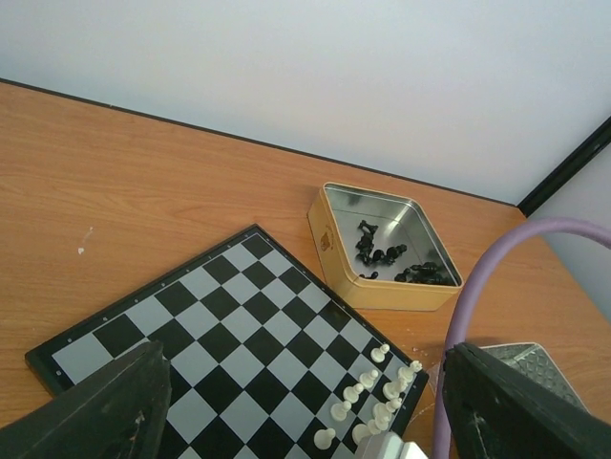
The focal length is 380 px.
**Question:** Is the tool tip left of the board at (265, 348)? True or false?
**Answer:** False.

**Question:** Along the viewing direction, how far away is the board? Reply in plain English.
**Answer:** Roughly 37.5 cm.

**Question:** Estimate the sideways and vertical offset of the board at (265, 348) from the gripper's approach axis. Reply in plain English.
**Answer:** Go 4.1 cm left and 19.3 cm down.

